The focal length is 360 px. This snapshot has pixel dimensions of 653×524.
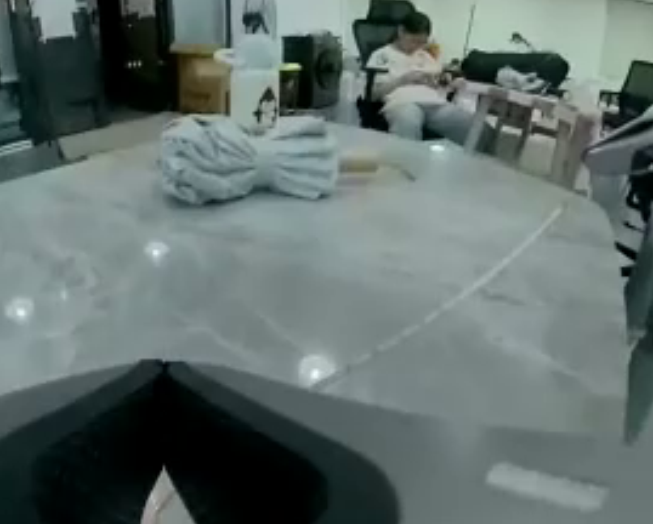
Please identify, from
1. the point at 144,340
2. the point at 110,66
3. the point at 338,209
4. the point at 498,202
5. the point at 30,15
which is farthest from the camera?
the point at 110,66

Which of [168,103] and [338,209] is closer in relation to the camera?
[338,209]

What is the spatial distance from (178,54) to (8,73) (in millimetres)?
1703

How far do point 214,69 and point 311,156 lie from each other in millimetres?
3285

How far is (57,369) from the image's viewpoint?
195 mm

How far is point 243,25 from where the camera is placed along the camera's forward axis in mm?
3353

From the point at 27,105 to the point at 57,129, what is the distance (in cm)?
36.6

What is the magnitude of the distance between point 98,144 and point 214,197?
9.376ft

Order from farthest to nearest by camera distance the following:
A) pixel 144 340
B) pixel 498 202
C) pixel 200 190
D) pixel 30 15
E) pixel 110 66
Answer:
pixel 110 66 > pixel 30 15 > pixel 498 202 > pixel 200 190 > pixel 144 340

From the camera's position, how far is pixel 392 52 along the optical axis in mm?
2093

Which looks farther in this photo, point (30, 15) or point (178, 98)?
point (178, 98)

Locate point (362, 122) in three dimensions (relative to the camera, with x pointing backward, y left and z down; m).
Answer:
(-2.230, -0.254, -0.823)

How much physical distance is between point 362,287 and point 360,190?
198mm

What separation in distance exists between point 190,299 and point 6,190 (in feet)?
1.140

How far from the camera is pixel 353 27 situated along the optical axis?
2.155 meters

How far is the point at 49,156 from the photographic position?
2215 millimetres

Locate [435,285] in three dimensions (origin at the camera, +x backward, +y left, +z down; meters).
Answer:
(-0.349, -0.095, 0.021)

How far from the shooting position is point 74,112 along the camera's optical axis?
2.552 metres

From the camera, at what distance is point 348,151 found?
0.622 m

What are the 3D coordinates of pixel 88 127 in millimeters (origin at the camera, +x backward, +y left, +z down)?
(-2747, 2142, -1245)

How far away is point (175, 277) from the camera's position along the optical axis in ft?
0.973

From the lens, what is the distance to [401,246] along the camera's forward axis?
395 millimetres

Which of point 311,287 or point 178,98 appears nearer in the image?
point 311,287
